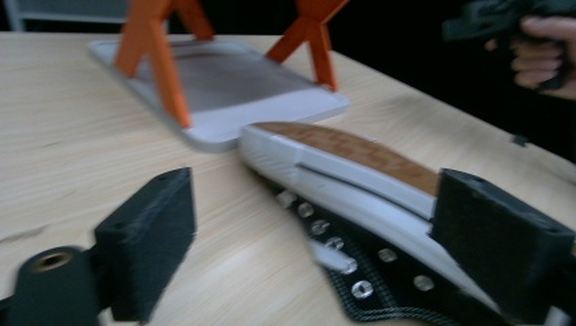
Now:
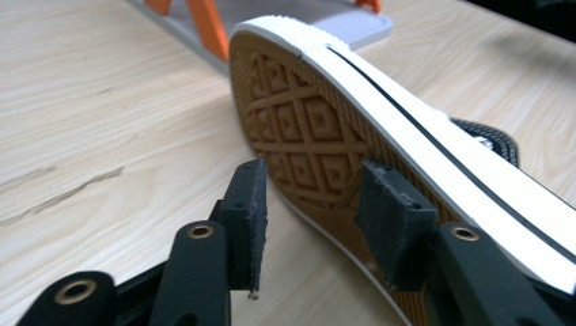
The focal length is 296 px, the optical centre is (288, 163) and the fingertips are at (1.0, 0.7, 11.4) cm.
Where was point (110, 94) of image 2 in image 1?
[54, 148]
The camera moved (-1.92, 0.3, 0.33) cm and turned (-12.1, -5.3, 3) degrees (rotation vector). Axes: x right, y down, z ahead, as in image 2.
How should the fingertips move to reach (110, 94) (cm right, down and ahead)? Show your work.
Match in image 1: (54, 148)
Lens distortion: small
Corrected for the turn = (54, 148) rotated by (12.1, 5.3, -3) degrees = (88, 98)
Shift in x = 88 - 110 = -22 px
Pixels from centre = 88 - 288 = -200 px
Depth = (focal length · move right - pixels from centre · move ahead) / shift = (296 · (-1.92) - (-200) · 0.33) / (-22) = (-568.32 - (-66)) / (-22) = -502.32 / (-22) = 22.8 cm
Right of the camera = (x - centre x) · depth / focal length = (110 - 288) · 22.8 / 296 = -13.7 cm
Down from the camera = (y - centre y) · depth / focal length = (94 - 163) · 22.8 / 296 = -5.3 cm
From the fingertips = (right, down, depth) - fingertips = (-13.7, -5.3, 22.8) - (1.0, 0.7, 11.4) = (-14.7, -6.0, 11.4) cm
Would the fingertips close on that exact spot? no
